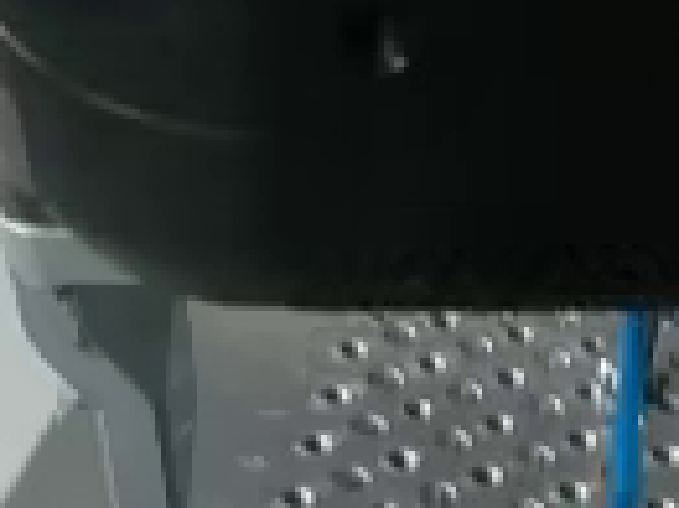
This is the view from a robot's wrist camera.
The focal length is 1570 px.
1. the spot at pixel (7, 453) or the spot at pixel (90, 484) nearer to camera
The spot at pixel (90, 484).
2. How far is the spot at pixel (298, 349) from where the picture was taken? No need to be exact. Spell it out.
Thirty-nine centimetres.
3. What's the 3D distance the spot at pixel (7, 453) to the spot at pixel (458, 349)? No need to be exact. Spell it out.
One hundred six centimetres.
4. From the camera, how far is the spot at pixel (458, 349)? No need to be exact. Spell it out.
Forty centimetres.
